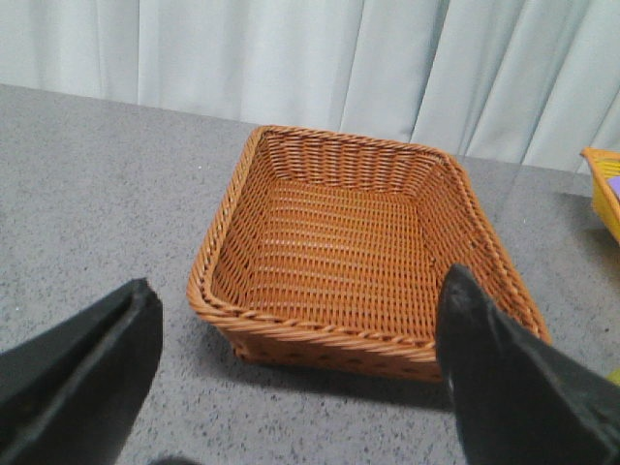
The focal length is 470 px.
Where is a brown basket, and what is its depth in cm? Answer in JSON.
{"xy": [354, 257], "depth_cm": 45.4}
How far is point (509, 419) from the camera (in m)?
0.082
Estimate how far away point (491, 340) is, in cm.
8.8
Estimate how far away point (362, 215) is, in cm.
52.7
